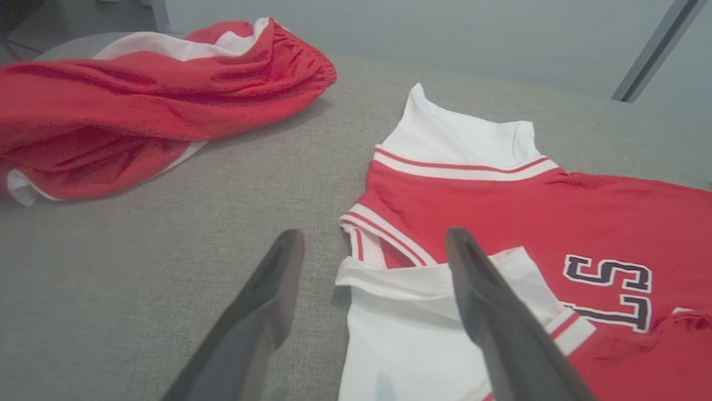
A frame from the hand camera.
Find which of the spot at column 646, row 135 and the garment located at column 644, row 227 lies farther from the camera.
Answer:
I think the spot at column 646, row 135.
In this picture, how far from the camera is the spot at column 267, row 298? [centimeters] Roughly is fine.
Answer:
Close to 8 cm.
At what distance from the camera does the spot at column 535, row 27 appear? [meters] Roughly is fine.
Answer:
0.69 m from the camera.
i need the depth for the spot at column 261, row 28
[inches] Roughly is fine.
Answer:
The camera is 12 in from the spot at column 261, row 28.
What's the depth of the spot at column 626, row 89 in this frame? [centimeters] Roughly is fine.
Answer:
Its depth is about 77 cm.
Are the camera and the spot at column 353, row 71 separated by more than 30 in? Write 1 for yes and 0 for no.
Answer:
0
